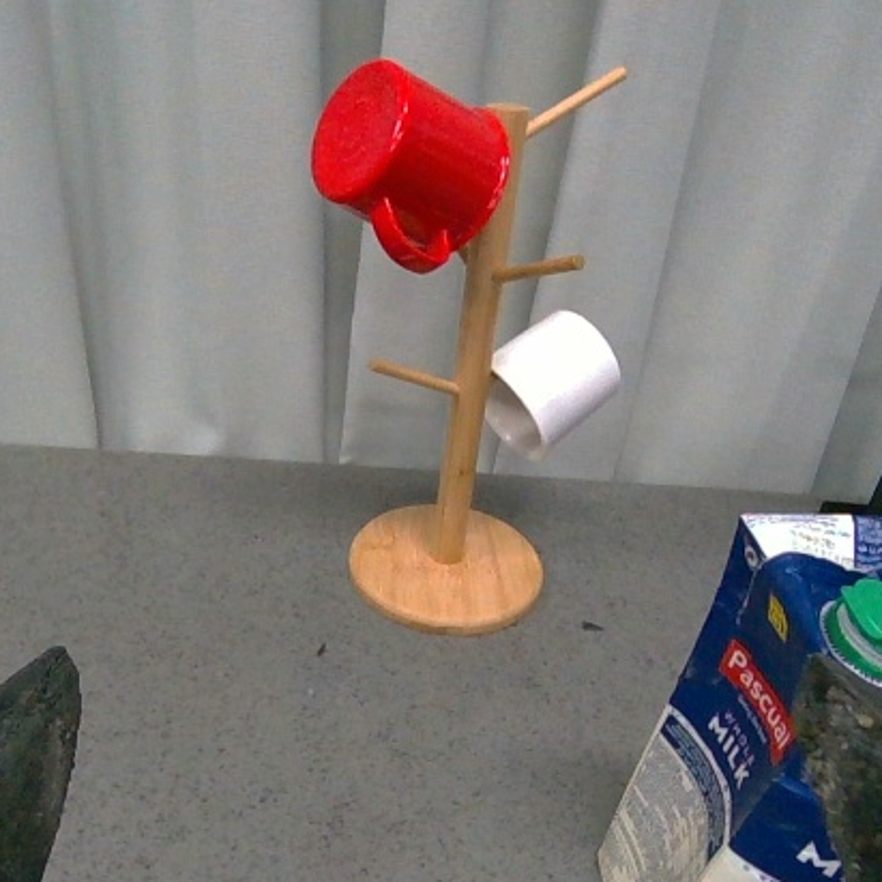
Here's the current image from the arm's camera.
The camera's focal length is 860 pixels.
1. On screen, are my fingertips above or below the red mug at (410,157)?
Below.
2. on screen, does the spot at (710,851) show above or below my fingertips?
Below.
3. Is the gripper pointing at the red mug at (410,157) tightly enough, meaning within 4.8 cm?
Yep.
